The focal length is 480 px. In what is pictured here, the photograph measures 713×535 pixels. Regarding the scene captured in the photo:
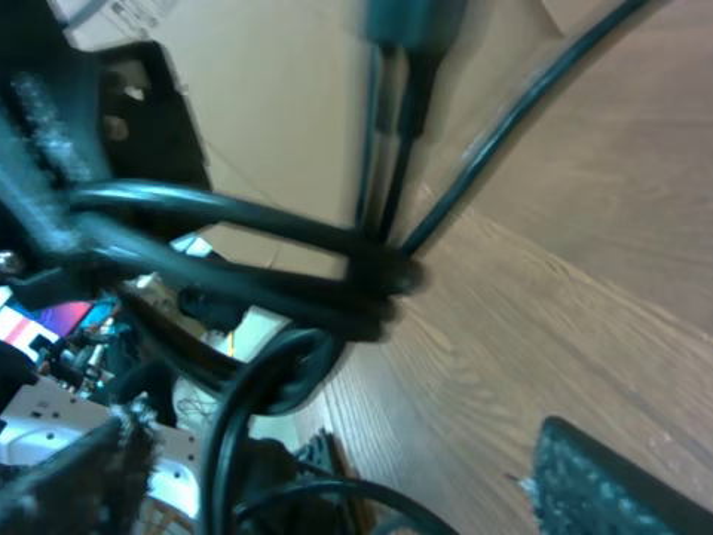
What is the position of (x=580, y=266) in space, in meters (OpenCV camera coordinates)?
(0.243, -0.001, 0.527)

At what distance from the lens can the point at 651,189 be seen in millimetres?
524

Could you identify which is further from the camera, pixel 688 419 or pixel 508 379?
pixel 508 379

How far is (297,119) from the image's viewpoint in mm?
895

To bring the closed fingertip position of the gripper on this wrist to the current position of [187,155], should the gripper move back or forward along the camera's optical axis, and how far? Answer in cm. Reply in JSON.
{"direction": "forward", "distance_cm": 8.1}

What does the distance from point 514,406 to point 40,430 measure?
42.2 cm

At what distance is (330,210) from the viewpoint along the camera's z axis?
980 millimetres

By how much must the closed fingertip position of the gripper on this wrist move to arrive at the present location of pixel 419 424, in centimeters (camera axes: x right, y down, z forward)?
(7.3, 14.5, 45.8)

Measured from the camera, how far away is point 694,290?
41.9 cm

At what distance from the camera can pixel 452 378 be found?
1.843ft

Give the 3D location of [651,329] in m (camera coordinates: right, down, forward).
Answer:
(0.259, 0.054, 0.424)

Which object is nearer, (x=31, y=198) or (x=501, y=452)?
(x=31, y=198)

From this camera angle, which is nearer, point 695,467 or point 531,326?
point 695,467

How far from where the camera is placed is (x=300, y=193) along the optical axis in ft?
3.109

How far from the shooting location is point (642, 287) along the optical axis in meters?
0.456

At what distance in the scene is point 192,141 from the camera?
0.177 metres

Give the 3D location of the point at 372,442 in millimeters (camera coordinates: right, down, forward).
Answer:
(19, 213, 590)

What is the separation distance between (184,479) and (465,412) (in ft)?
0.935

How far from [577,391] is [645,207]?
0.724 ft

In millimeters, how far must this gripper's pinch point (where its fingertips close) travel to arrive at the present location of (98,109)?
100

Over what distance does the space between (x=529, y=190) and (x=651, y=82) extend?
207 millimetres

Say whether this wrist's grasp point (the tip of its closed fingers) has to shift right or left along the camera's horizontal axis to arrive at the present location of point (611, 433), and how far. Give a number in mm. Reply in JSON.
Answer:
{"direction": "right", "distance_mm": 208}

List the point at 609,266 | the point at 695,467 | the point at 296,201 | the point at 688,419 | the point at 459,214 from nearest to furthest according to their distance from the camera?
the point at 695,467 < the point at 688,419 < the point at 609,266 < the point at 459,214 < the point at 296,201

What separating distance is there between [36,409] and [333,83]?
2.326 feet

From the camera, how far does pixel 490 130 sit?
0.882 m

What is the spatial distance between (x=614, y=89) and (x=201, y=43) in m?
0.657

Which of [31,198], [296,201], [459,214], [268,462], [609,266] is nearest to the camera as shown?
[31,198]
